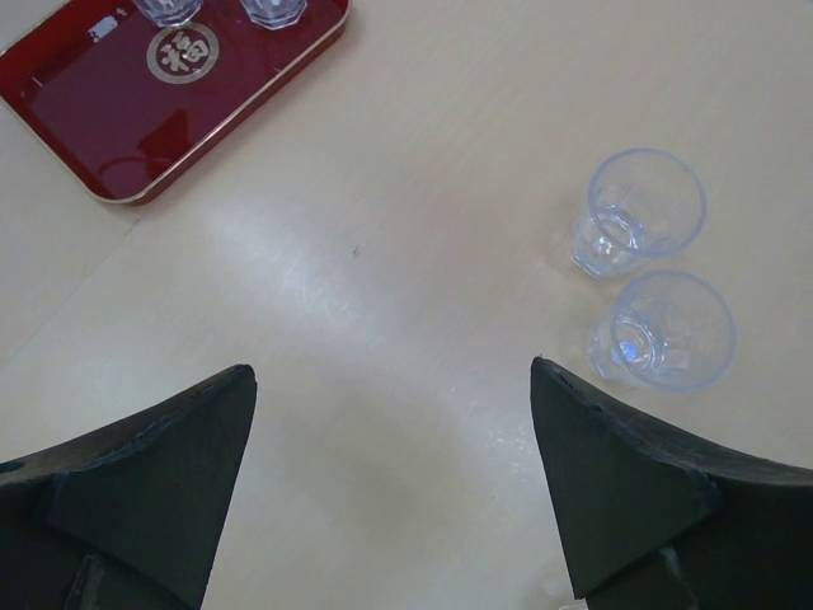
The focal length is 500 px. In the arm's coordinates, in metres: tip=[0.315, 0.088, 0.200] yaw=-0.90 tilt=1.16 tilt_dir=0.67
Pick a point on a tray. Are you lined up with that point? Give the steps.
Tray: pixel (128, 98)
Where the gripper would land if lowered vertically: (405, 418)
Gap right in the image ≈ -0.204 m
Gap up in the image ≈ 0.235 m
Image right, in the arm's axes = (cos(yaw), sin(yaw)) = (cos(-0.90), sin(-0.90)) = (0.622, -0.783)
Image up, in the arm's axes = (-sin(yaw), cos(yaw)) = (0.783, 0.622)
Move = gap right * image right + gap up * image up = -0.204 * (0.622, -0.783) + 0.235 * (0.783, 0.622) = (0.057, 0.306) m
New position = tip + move = (0.315, 0.088) + (0.057, 0.306) = (0.372, 0.394) m
Length of the move = sqrt(0.057^2 + 0.306^2) = 0.311 m
Lined up (within 0.02 m)? 0.311 >= 0.02, so no
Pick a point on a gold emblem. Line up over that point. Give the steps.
Gold emblem: pixel (182, 54)
Where the gripper would land if lowered vertically: (405, 418)
Gap right in the image ≈ -0.168 m
Gap up in the image ≈ 0.272 m
Image right, in the arm's axes = (cos(yaw), sin(yaw)) = (cos(-0.90), sin(-0.90)) = (0.622, -0.783)
Image up, in the arm's axes = (-sin(yaw), cos(yaw)) = (0.783, 0.622)
Move = gap right * image right + gap up * image up = -0.168 * (0.622, -0.783) + 0.272 * (0.783, 0.622) = (0.108, 0.301) m
New position = tip + move = (0.315, 0.088) + (0.108, 0.301) = (0.423, 0.389) m
Length of the move = sqrt(0.108^2 + 0.301^2) = 0.320 m
Already lined up (within 0.02 m)? 0.320 >= 0.02, so no
